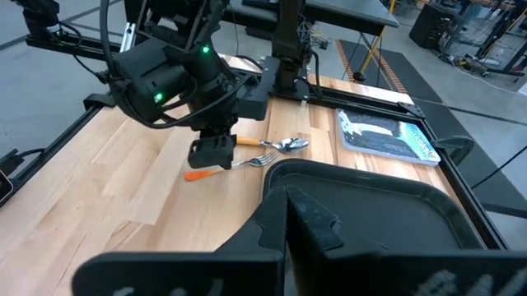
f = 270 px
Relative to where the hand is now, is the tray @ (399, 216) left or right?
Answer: right
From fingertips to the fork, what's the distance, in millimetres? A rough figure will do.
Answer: 406 mm
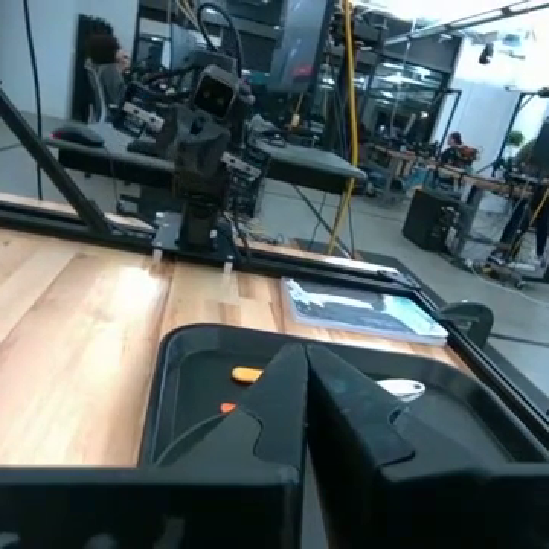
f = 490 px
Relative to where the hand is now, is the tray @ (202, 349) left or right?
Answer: left
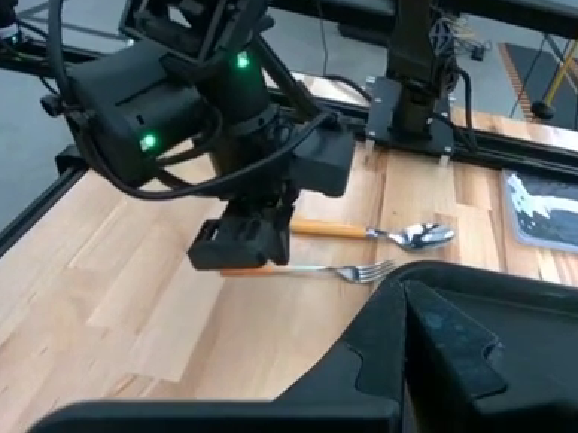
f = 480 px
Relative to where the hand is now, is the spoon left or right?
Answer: right
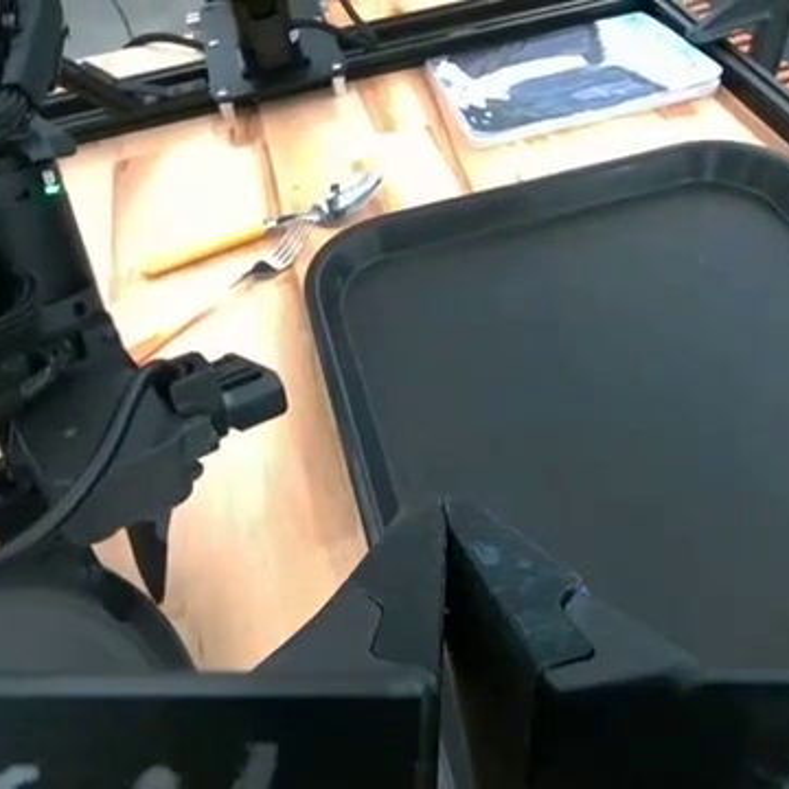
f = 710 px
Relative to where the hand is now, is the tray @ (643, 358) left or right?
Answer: right
